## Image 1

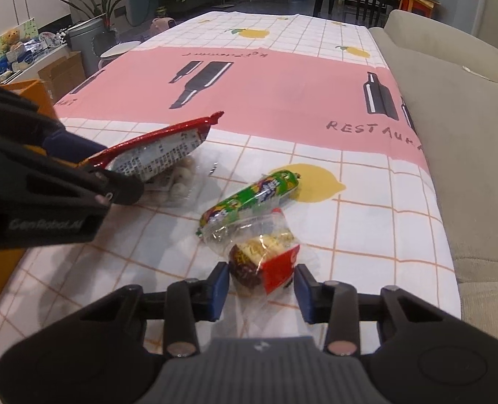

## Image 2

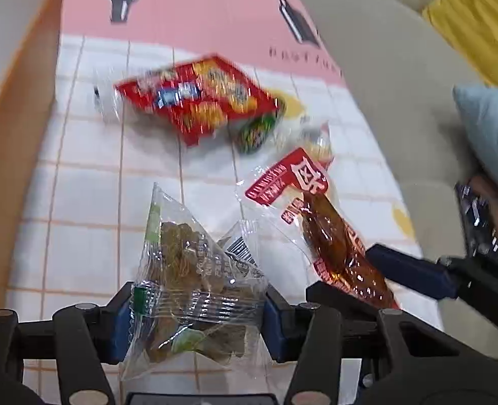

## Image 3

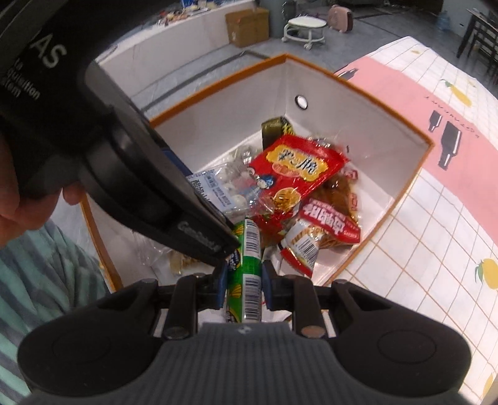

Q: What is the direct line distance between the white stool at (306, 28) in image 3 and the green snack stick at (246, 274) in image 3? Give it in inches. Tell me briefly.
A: Straight line: 62.6 in.
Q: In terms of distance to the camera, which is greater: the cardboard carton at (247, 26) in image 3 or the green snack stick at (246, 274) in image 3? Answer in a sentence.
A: The cardboard carton is further away.
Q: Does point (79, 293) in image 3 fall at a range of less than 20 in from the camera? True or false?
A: true
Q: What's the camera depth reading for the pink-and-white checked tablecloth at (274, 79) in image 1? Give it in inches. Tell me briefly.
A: About 15.0 in from the camera.
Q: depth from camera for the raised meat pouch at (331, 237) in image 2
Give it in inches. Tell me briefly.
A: Close to 7.5 in.
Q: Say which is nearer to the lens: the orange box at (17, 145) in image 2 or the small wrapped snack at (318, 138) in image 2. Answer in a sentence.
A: It looks like the orange box is nearer.
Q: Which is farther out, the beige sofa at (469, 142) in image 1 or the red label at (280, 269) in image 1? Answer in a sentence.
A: The beige sofa is the farther one.
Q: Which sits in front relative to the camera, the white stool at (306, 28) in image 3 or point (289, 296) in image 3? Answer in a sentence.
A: It's point (289, 296) in image 3.
